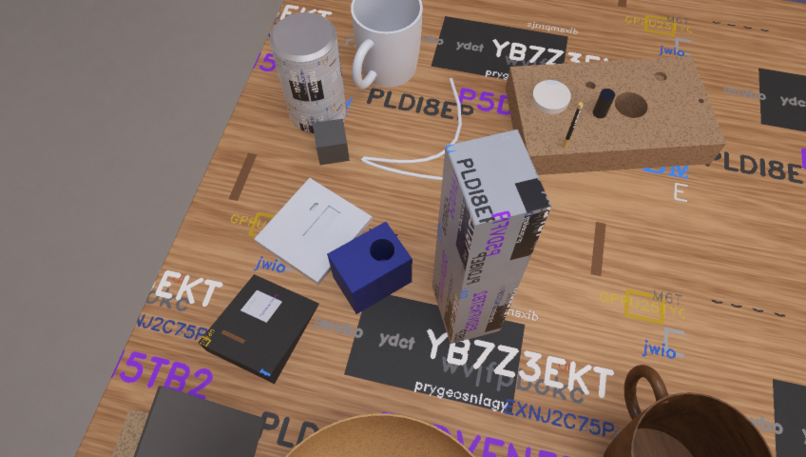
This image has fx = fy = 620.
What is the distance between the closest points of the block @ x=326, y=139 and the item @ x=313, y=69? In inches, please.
0.3 inches
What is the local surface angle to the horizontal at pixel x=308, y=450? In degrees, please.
80°
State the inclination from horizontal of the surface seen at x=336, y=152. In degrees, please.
90°
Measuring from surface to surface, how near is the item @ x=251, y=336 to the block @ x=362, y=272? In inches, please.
1.0 inches
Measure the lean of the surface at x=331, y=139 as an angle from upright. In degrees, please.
90°
